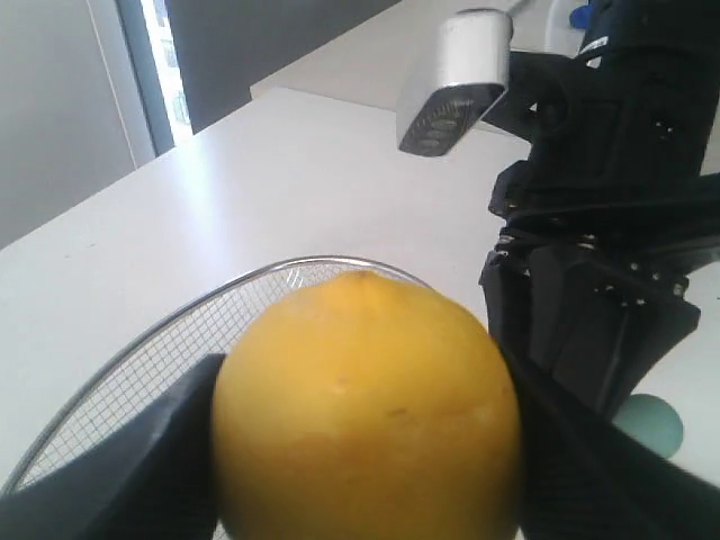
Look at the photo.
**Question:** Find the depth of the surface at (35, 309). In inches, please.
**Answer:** About 19.9in.

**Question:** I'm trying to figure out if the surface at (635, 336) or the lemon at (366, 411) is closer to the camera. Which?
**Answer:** The lemon at (366, 411).

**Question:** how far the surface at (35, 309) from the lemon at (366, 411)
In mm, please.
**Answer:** About 515mm.

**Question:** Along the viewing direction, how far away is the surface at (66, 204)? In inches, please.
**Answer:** About 33.9in.

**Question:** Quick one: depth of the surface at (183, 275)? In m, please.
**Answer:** About 0.525m.

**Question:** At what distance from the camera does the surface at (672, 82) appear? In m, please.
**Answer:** About 0.196m.

